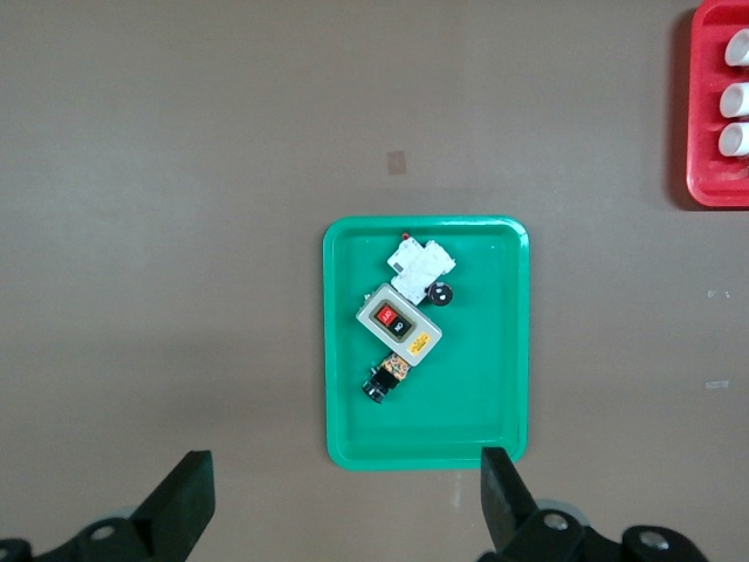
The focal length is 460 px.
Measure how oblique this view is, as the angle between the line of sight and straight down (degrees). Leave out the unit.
4
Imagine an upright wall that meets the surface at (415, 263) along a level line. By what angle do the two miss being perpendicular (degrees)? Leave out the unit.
2
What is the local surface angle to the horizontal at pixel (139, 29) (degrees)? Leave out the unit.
0
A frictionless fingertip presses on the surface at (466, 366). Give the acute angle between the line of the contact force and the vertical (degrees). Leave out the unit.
1
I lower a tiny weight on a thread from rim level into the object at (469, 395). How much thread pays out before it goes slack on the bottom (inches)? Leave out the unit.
1.1
